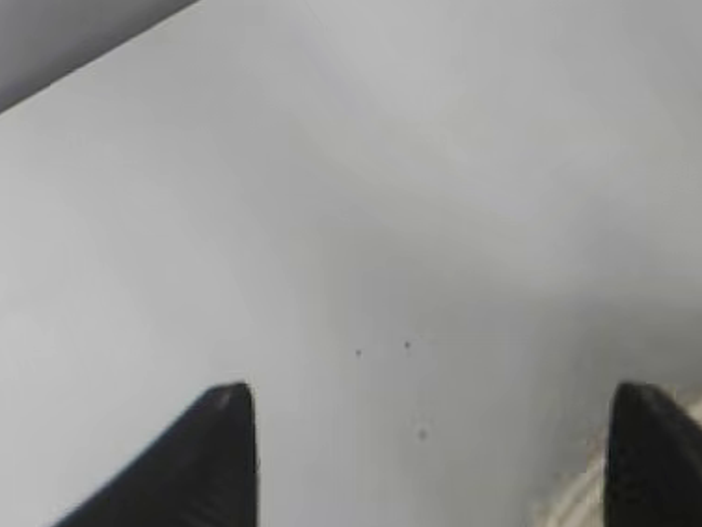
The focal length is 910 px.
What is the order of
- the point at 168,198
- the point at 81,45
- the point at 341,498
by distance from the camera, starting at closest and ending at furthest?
the point at 341,498 → the point at 168,198 → the point at 81,45

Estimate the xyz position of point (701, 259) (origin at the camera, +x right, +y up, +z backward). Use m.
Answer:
(0.137, 0.001, -0.354)

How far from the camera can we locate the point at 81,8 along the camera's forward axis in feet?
1.492

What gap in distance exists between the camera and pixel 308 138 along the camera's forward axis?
0.394 m

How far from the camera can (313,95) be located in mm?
402

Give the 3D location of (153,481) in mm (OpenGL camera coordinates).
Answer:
(-19, -21, -94)

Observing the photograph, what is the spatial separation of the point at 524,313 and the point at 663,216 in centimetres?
7.1

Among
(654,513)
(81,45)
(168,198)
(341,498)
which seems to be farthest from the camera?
(81,45)

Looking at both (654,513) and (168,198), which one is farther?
(168,198)

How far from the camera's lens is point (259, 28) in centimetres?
42.0

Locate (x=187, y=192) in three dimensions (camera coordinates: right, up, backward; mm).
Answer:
(-69, 30, -390)

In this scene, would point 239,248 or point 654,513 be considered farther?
point 239,248

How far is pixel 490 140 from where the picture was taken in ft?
1.261

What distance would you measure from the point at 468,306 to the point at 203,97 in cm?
15.2

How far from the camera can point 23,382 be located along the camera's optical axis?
36.6 centimetres

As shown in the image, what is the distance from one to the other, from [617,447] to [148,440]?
267 mm

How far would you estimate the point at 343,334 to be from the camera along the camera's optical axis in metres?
0.359

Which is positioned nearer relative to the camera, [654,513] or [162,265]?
[654,513]

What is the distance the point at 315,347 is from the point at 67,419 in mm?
96

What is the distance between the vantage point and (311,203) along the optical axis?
0.382m

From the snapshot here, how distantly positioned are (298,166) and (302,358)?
0.084 metres

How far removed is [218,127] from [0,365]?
0.424ft

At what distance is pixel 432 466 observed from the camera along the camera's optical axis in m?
0.336
